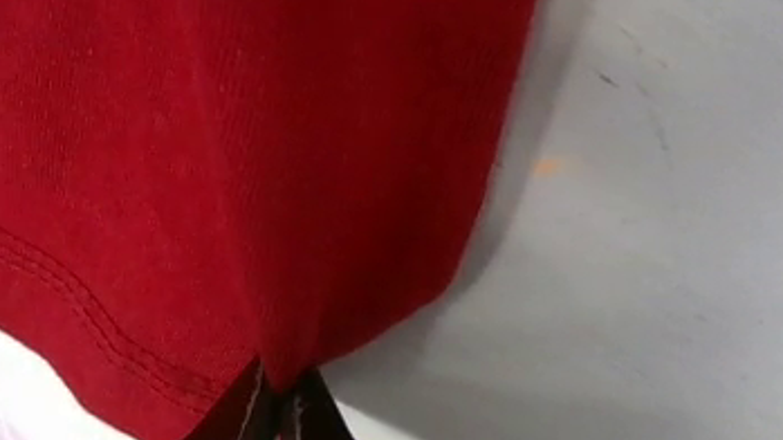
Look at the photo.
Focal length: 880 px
How far does the hand have to reach forward to get level with the red cloth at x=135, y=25?
(A) 10.8 centimetres (B) 2.3 centimetres (C) 5.0 centimetres
(B) 2.3 centimetres
Is it a move to the right to line the TCP up with the red cloth?
(A) Yes (B) No
(B) No
